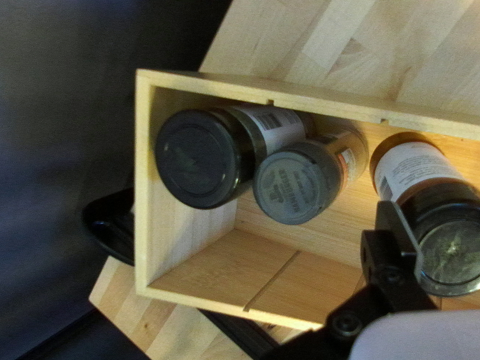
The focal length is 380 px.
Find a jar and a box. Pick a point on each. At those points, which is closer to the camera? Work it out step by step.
Jar: at (215, 141), depth ≈ 19.8 cm
Box: at (232, 263), depth ≈ 30.2 cm
Depths: 19.8 < 30.2
Answer: jar
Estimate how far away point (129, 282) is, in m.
0.446
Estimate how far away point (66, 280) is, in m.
0.663
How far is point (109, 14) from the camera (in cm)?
40.7
